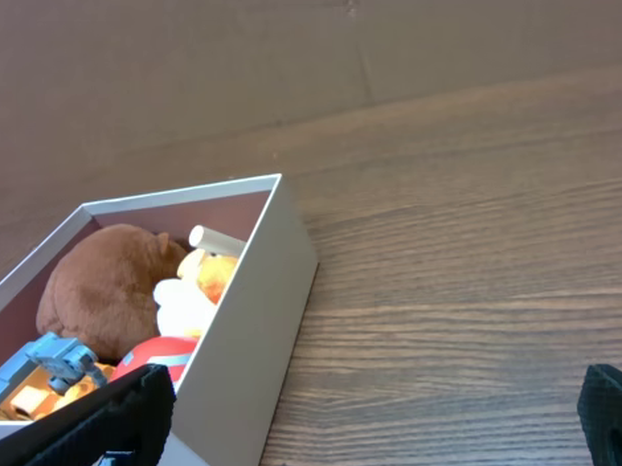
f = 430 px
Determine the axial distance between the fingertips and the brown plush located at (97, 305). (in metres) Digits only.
0.176
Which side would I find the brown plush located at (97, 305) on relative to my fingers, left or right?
left
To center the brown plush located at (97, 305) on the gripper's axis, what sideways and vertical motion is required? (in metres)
0.192 to the left, then 0.098 down
